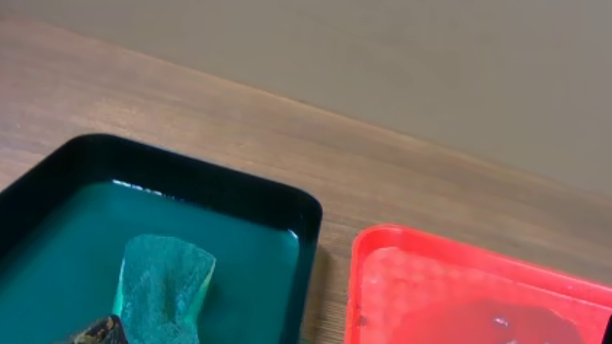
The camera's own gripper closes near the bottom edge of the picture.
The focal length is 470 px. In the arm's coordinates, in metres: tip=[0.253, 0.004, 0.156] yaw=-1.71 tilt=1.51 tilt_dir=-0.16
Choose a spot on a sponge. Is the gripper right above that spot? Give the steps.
Sponge: at (166, 296)
Going straight down, the gripper lands: below the image
Offset right in the image ≈ -0.068 m
Offset up in the image ≈ 0.127 m
Image right, in the arm's axes = (cos(yaw), sin(yaw)) = (cos(-1.71), sin(-1.71)) = (-0.139, -0.990)
Image up, in the arm's axes = (-sin(yaw), cos(yaw)) = (0.990, -0.139)
Move = offset right * image right + offset up * image up = -0.068 * (-0.139, -0.990) + 0.127 * (0.990, -0.139) = (0.135, 0.050) m
Goal = tip + move = (0.253, 0.004) + (0.135, 0.050) = (0.388, 0.054) m
Distance to move = sqrt(0.135^2 + 0.050^2) = 0.144 m
Lined up (within 0.02 m)? 0.144 >= 0.02, so no
